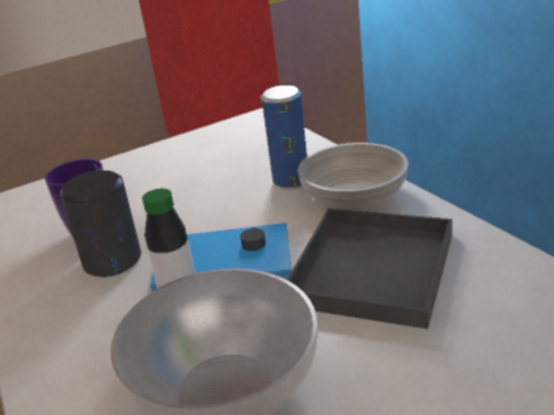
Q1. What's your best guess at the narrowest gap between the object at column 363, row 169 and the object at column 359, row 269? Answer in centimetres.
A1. 0.7

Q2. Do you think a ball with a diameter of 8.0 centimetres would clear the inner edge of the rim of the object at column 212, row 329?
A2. yes

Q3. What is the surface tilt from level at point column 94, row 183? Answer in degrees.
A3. 0

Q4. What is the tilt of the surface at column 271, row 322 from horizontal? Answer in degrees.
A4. 51

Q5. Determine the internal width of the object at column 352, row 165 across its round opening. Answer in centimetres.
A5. 12.9

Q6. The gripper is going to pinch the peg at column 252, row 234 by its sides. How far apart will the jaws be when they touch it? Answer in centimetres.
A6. 2.9

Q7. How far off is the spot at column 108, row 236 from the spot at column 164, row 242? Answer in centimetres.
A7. 12.7

